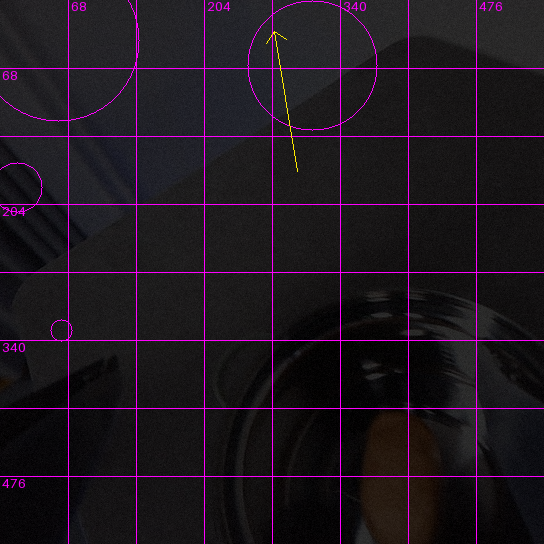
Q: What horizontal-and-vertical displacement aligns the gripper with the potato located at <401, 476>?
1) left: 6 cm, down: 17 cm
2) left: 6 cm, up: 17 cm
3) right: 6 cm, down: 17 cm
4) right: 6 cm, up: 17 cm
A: 3
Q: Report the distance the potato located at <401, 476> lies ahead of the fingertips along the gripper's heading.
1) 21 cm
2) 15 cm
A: 2
